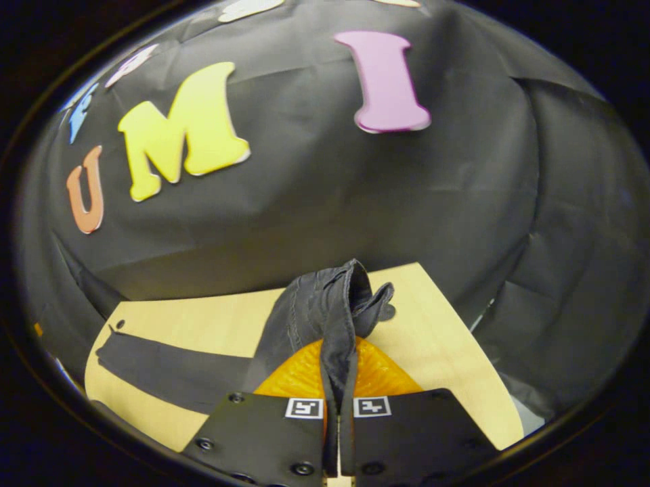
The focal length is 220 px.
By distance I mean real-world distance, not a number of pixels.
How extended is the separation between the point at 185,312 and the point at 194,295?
0.072 meters

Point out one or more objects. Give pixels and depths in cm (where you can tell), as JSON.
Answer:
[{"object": "booth wall", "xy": [307, 196], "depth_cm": 42.3}, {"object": "wooden table", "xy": [443, 352], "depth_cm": 27.7}, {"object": "jeans", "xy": [328, 311]}]

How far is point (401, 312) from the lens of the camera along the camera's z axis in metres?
0.387

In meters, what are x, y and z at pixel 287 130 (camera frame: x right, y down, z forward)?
(-0.073, -0.240, 0.357)

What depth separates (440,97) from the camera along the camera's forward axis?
316mm

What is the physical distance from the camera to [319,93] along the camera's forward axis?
0.320 meters

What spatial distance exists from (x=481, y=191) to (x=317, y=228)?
409 millimetres

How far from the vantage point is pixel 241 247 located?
475 mm

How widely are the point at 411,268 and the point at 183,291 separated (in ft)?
2.160

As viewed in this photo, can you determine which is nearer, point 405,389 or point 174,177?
point 405,389

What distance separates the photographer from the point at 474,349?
0.258 m

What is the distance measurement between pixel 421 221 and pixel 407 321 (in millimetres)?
258

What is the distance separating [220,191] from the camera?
407 millimetres

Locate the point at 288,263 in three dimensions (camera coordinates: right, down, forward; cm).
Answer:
(-8.6, 5.3, 51.1)

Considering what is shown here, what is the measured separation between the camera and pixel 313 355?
11.0cm

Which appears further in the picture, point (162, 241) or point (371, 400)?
point (162, 241)

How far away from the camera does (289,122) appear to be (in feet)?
1.144

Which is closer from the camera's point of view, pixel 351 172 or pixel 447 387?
pixel 447 387
